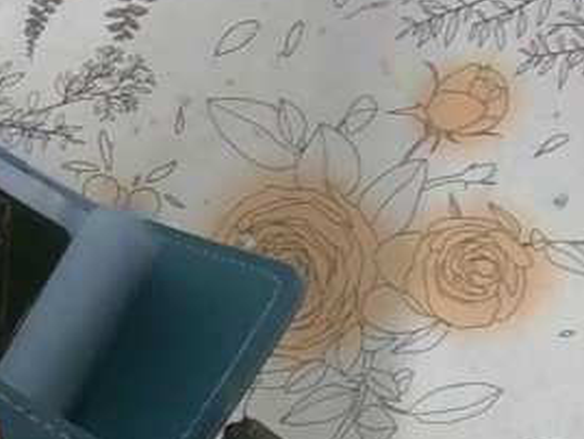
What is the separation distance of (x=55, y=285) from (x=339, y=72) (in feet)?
0.30

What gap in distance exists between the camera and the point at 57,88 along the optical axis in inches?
9.04

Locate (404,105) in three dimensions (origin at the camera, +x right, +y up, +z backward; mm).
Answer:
(25, 26, -237)

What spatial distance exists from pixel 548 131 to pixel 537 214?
19 millimetres

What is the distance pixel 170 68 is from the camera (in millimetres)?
233

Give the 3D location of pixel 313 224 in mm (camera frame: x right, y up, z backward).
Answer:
(4, -2, -231)

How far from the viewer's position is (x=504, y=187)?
236 mm

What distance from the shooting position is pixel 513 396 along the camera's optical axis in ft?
0.75

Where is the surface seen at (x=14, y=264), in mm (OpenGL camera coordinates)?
(-65, -10, -213)

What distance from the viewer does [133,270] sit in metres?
0.18

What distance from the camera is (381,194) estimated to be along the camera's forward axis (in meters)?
0.23

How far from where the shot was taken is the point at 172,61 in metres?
0.23

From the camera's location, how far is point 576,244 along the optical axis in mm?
236

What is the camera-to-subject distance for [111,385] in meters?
0.18

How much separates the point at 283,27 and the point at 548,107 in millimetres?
64
